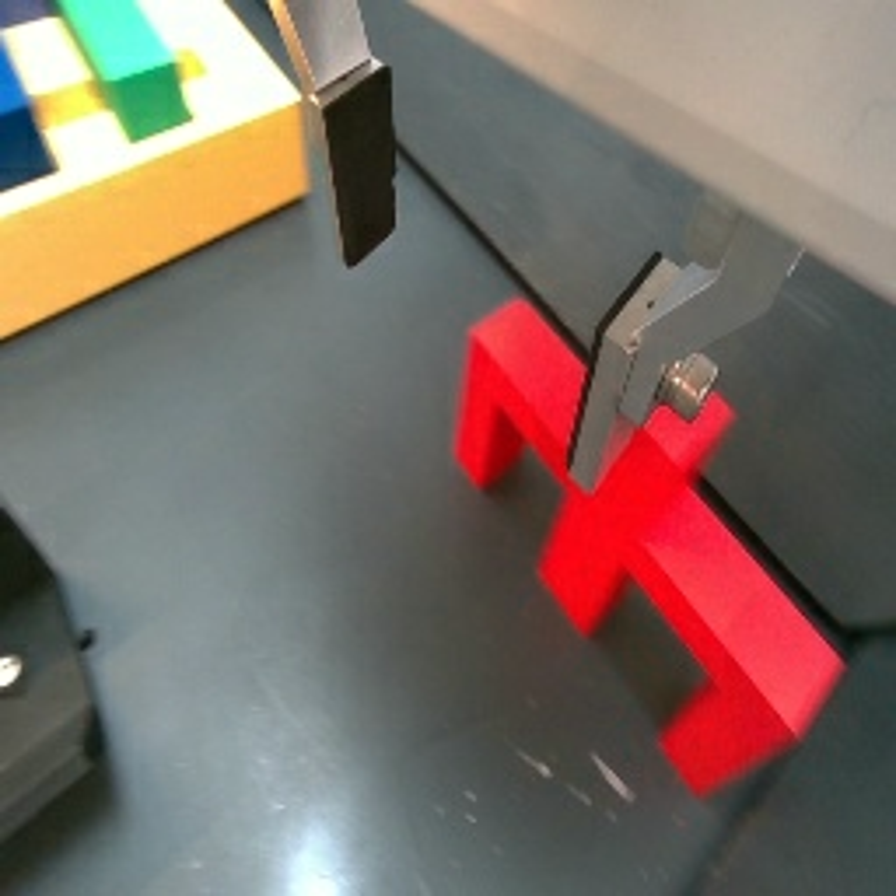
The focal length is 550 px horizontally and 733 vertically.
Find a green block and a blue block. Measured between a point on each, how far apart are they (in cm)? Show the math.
Green block: pixel (134, 71), depth ~ 28.3 cm
Blue block: pixel (22, 155), depth ~ 27.2 cm
Difference across the image ~ 6.2 cm
Depth difference = 28.3 - 27.2 = 1.1 cm
Total distance = sqrt(difference across the image**2 + depth difference**2) = sqrt(6.2**2 + 1.1**2) = 6.3 cm
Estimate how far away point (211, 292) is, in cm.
32.7
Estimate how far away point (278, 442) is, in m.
0.28
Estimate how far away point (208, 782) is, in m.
0.21
